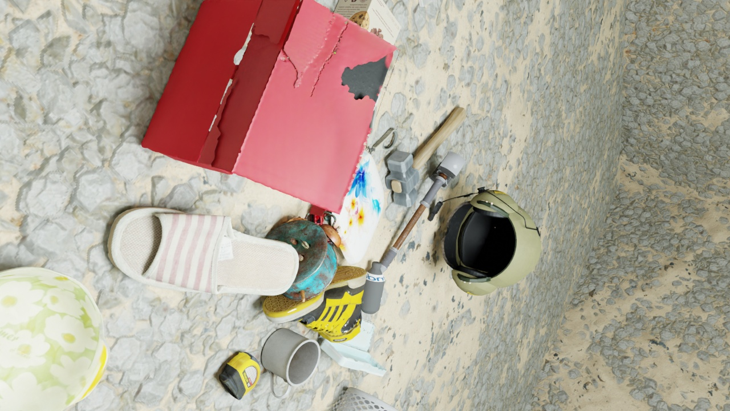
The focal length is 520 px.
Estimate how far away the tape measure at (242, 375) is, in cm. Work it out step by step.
Edge pixels: (255, 359), (225, 389)
Physical size across the line of sight: about 7.0 cm
Size in the image = sqrt((255 - 225)^2 + (389 - 359)^2) = 42 px
Depth = focal length * physical size / size in the image = 520 * 7.0 / 42 = 86.7 cm
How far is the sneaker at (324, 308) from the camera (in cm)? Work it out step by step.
Edge pixels: (262, 303), (363, 303)
Physical size across the line of sight: about 18.1 cm
Size in the image = 363 - 262 = 101 px
Depth = focal length * physical size / size in the image = 520 * 18.1 / 101 = 93.2 cm
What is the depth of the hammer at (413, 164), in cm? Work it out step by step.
Edge pixels: (457, 106), (399, 205)
Physical size across the line of sight: about 26.0 cm
Size in the image = sqrt((457 - 399)^2 + (205 - 106)^2) = 115 px
Depth = focal length * physical size / size in the image = 520 * 26.0 / 115 = 117.6 cm
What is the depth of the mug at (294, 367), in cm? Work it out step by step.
Edge pixels: (282, 328), (282, 397)
Physical size across the line of sight: about 12.2 cm
Size in the image = 397 - 328 = 69 px
Depth = focal length * physical size / size in the image = 520 * 12.2 / 69 = 91.9 cm
